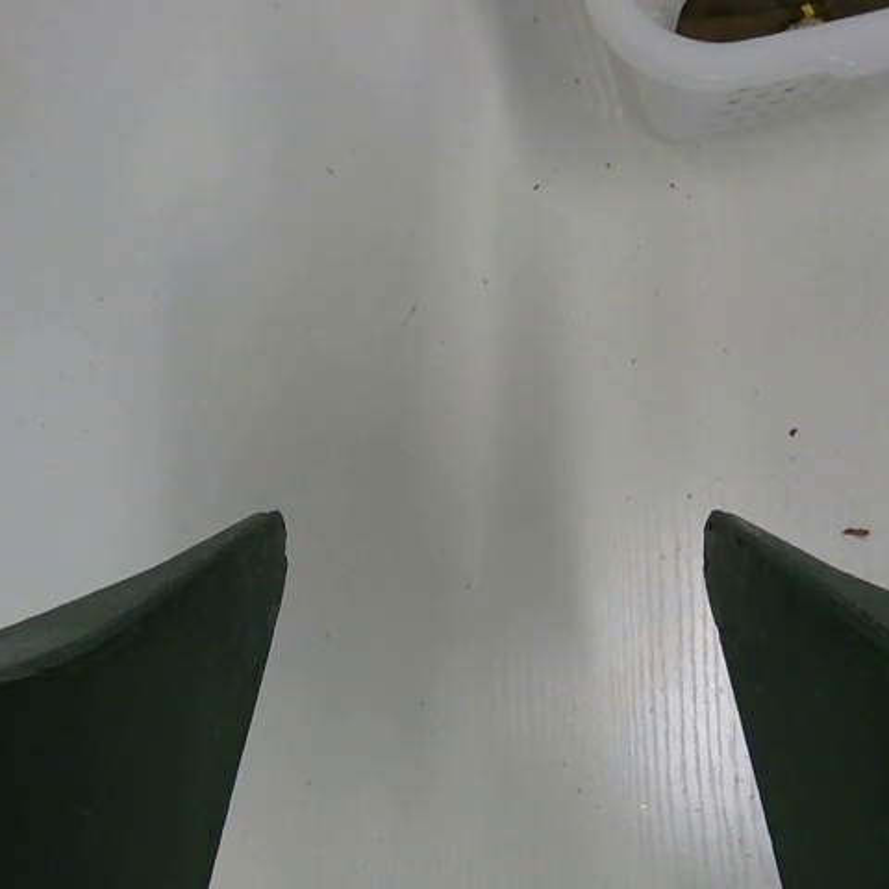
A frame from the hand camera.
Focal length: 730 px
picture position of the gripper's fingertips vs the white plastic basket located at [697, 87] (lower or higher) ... lower
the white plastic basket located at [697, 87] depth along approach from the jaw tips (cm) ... 13.1
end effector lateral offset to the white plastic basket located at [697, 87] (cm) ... right by 5.9
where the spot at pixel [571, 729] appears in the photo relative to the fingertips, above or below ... below
